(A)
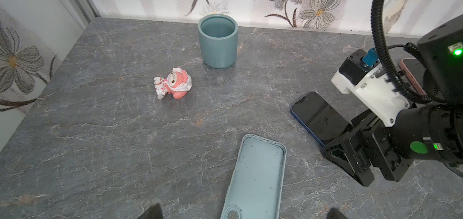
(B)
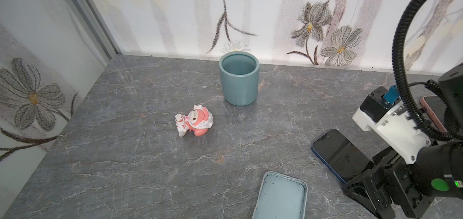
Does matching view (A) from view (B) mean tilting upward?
no

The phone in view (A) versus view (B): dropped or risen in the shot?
risen

